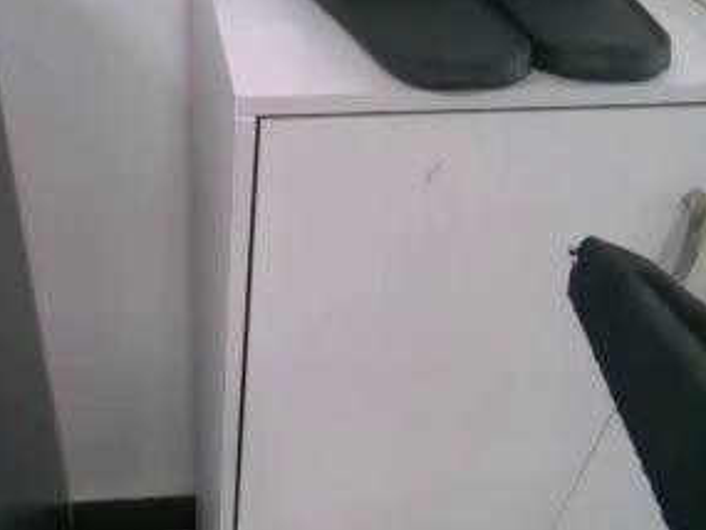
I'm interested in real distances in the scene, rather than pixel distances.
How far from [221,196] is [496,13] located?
5.37 inches

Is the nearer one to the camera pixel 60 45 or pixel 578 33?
pixel 578 33

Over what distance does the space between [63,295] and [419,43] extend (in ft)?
1.339

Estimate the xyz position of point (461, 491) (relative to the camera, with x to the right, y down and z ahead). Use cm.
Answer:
(6.3, 13.6, 49.8)

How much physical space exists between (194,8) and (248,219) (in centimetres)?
20.3

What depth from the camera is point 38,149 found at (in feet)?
1.766

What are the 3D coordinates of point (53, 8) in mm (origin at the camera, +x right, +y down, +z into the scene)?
(-185, -160, 483)

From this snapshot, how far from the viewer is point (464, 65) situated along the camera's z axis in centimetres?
31.1

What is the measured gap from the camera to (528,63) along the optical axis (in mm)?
325

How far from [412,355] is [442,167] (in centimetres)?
11.0

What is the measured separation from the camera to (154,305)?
0.648 metres

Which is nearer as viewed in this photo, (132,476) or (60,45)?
(60,45)

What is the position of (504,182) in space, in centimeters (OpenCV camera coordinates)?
(6.0, -3.4, 34.8)

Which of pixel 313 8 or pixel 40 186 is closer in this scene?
pixel 313 8

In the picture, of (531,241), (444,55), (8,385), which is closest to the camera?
(444,55)

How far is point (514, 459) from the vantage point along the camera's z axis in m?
0.485

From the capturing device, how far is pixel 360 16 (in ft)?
1.106

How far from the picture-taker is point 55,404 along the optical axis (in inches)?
27.36

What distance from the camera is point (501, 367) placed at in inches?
16.85

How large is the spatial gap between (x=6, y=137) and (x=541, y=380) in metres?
0.374

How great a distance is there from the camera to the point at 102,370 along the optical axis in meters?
0.682

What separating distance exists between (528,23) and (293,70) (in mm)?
98

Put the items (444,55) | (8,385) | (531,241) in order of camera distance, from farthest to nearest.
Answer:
1. (8,385)
2. (531,241)
3. (444,55)
